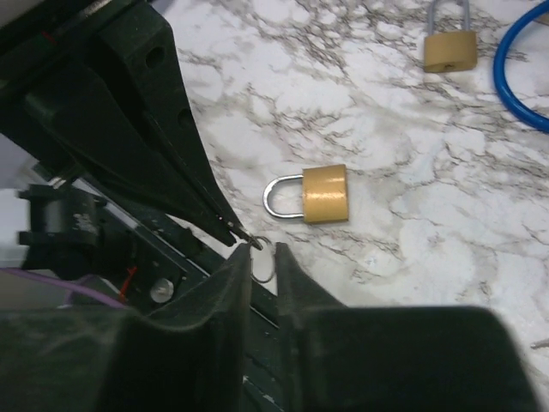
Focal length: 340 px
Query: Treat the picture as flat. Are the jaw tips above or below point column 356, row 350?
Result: Above
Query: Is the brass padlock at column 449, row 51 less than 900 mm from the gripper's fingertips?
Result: Yes
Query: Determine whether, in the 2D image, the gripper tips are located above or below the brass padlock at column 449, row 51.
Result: Below
